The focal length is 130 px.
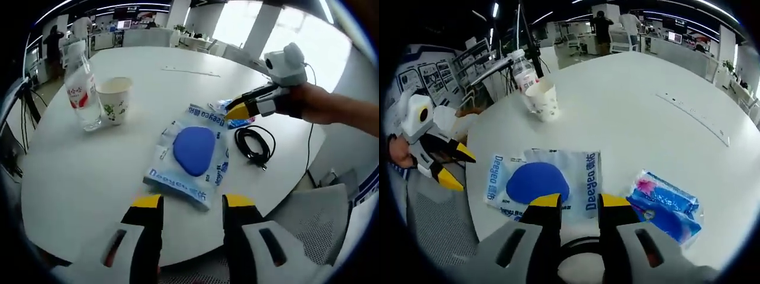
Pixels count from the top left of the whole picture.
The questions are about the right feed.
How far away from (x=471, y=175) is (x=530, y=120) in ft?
0.700

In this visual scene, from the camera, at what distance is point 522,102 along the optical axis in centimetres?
38.3

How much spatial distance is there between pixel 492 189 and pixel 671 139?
35.7cm

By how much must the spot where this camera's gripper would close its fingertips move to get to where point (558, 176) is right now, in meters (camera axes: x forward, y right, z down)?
(0.056, -0.038, 0.003)

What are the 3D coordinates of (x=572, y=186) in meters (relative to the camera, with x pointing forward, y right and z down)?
(0.173, -0.005, 0.070)

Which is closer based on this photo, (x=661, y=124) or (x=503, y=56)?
(x=661, y=124)

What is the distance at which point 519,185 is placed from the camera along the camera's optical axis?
0.181m

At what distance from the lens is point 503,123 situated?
325 millimetres

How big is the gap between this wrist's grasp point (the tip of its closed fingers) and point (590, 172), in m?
0.048

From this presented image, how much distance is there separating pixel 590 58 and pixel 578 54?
2.577 feet

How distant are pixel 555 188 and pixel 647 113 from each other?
0.833 ft

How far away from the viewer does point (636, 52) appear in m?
0.727

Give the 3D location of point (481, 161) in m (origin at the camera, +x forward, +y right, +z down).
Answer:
(0.240, -0.234, 0.058)

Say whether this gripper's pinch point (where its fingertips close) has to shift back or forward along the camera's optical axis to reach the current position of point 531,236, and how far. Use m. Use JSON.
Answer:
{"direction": "back", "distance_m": 0.082}

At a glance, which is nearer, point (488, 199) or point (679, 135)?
point (488, 199)

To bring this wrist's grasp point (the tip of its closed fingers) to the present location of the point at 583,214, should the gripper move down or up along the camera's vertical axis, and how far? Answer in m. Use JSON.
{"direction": "down", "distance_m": 0.042}

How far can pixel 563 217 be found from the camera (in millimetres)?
145

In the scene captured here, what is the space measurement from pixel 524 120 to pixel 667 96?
1.406 feet

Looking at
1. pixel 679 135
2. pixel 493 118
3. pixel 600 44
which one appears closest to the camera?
pixel 679 135

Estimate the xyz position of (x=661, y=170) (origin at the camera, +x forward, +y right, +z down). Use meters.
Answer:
(0.168, 0.141, 0.052)

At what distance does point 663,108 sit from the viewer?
26.3 cm

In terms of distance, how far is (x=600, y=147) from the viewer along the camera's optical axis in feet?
0.718

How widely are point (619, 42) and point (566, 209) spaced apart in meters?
3.048

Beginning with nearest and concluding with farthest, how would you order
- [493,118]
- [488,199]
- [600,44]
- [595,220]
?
[595,220] → [488,199] → [493,118] → [600,44]

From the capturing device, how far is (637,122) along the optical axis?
24.5 centimetres

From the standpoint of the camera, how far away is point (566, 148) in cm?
23.0

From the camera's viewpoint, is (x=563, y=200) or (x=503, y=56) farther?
(x=503, y=56)
